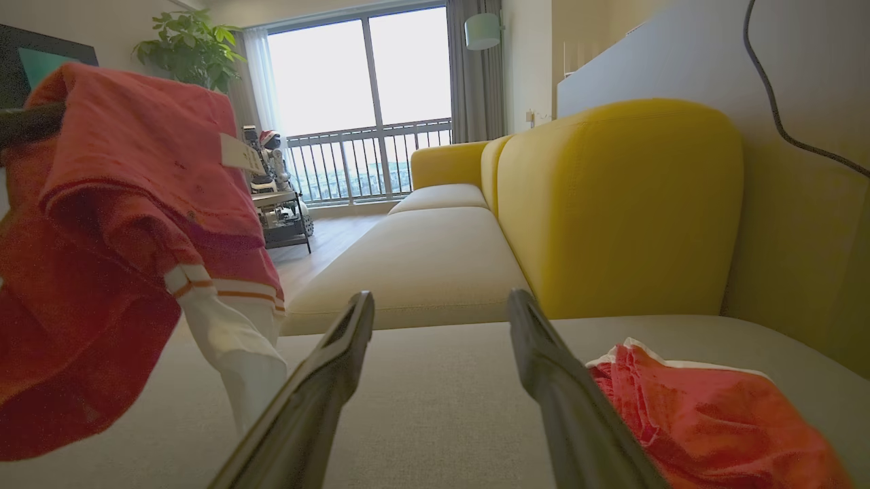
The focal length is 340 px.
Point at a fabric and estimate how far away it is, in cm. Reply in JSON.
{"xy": [433, 262], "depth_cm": 85.5}
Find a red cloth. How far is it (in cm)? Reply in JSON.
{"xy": [723, 433], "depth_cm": 23.3}
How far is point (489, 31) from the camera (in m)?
2.85
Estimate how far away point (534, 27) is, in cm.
198.4
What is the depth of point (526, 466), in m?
0.26
